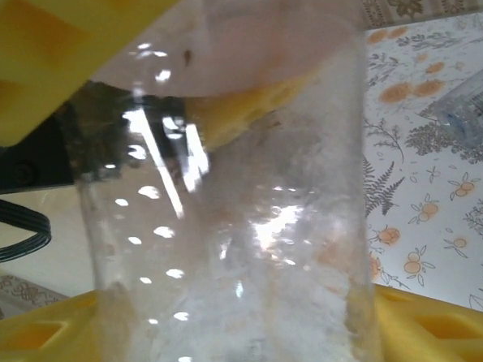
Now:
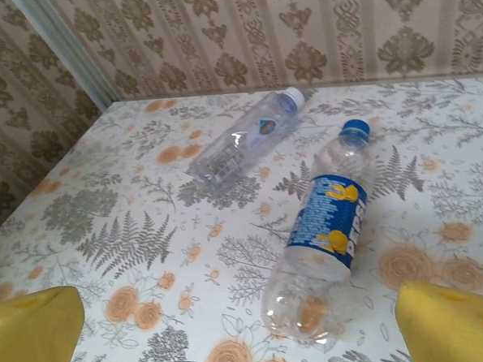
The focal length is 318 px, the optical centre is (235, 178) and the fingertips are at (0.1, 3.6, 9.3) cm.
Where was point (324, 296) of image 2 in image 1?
out of view
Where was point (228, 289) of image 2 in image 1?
[482, 266]
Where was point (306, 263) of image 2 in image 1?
out of view
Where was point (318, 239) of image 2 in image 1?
out of view
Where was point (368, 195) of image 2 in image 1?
out of view
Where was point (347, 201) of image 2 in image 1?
out of view
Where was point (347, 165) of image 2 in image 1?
out of view
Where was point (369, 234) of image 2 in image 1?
out of view
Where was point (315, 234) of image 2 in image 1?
out of view
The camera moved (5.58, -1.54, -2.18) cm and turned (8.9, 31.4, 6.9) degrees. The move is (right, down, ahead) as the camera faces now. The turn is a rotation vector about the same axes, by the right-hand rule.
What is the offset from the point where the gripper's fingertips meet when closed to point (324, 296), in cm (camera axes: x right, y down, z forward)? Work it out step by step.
Match in image 1: out of view, so can't triangulate
Depth by eye ≈ 27.9 cm
Right of the camera = (x − centre x) × depth ÷ focal length = (324 − 235) × 27.9 ÷ 318 = 7.8 cm
Down from the camera = (y − centre y) × depth ÷ focal length = (296 − 178) × 27.9 ÷ 318 = 10.4 cm
Offset = (right, down, depth) − fingertips = (7.8, 10.4, 27.9) − (0.1, 3.6, 9.3) = (7.7, 6.8, 18.6) cm
Between the fingers? no
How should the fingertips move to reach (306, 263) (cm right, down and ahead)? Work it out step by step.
Match in image 1: out of view, so can't triangulate
Depth by eye ≈ 25.1 cm
Right of the camera = (x − centre x) × depth ÷ focal length = (306 − 235) × 25.1 ÷ 318 = 5.6 cm
Down from the camera = (y − centre y) × depth ÷ focal length = (263 − 178) × 25.1 ÷ 318 = 6.7 cm
Offset = (right, down, depth) − fingertips = (5.6, 6.7, 25.1) − (0.1, 3.6, 9.3) = (5.5, 3.1, 15.8) cm
Between the fingers? no
